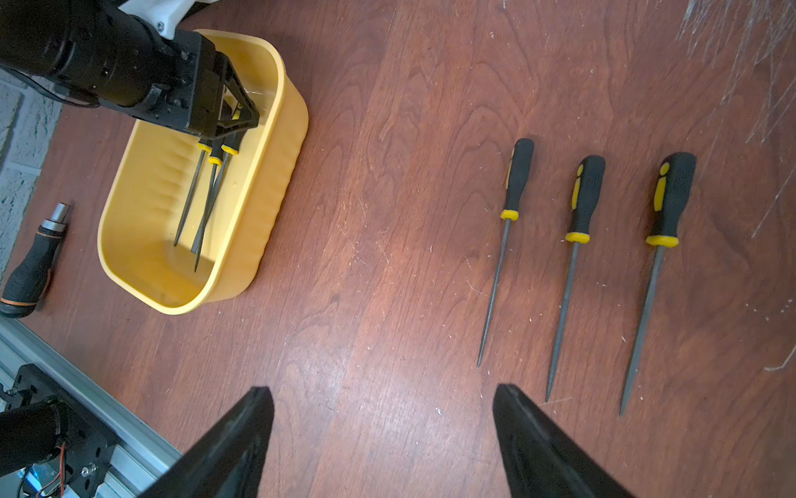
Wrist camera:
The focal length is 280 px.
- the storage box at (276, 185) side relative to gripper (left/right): left
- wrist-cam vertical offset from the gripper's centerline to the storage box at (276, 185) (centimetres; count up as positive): 1.5
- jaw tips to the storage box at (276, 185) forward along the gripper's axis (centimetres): 20.4
